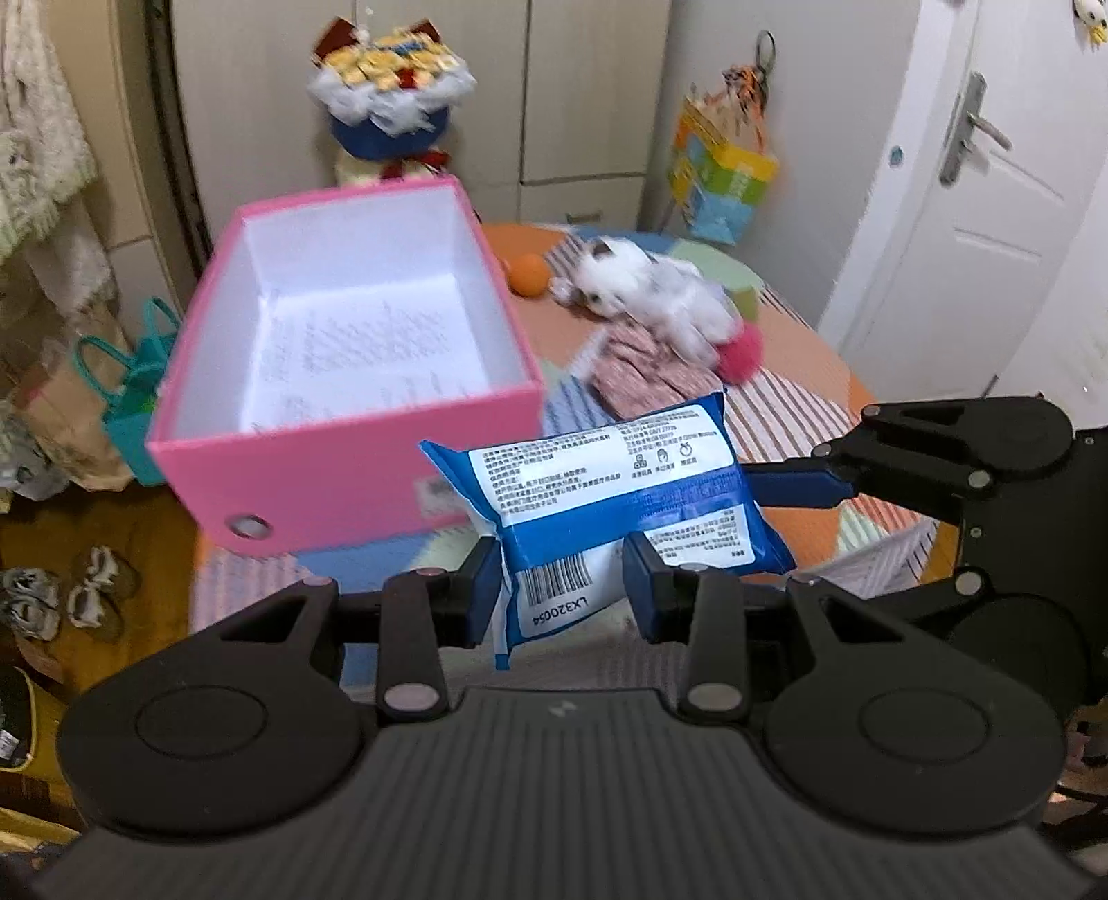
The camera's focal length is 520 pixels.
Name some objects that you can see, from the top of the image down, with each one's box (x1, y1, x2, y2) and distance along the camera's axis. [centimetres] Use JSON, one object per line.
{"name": "beige cabinet", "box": [172, 0, 670, 237], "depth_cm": 101.7}
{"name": "yellow blue gift bag", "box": [669, 31, 779, 245], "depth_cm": 77.4}
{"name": "pink box", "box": [147, 178, 544, 555], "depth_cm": 41.8}
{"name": "white plush toy", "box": [574, 238, 742, 369], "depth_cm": 38.3}
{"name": "orange ball", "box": [506, 253, 553, 298], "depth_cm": 47.2}
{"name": "teal bag", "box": [73, 298, 180, 486], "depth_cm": 75.5}
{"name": "pink ball", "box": [716, 323, 764, 384], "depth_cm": 40.8}

